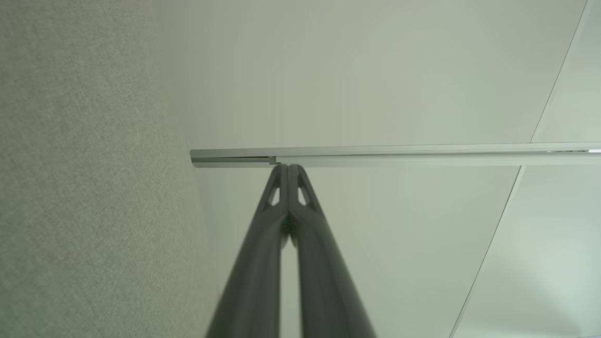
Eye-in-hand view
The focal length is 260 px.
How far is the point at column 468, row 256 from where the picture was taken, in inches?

39.1 inches

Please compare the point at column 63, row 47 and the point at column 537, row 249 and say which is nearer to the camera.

the point at column 63, row 47

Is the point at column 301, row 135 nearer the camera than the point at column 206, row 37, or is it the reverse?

the point at column 206, row 37

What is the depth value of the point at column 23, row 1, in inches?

5.4 inches

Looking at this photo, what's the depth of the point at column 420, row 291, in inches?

42.4 inches

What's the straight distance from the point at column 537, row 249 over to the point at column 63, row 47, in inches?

55.4 inches

